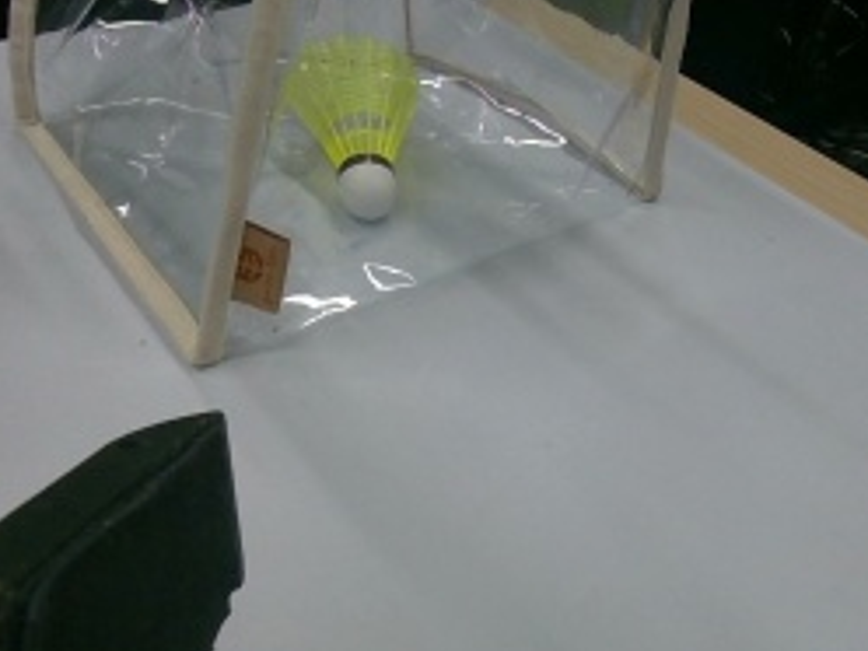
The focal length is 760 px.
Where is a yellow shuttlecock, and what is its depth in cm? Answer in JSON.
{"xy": [348, 92], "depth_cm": 36.4}
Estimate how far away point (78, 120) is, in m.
0.383
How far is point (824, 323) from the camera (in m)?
0.350
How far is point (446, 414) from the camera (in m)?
0.286
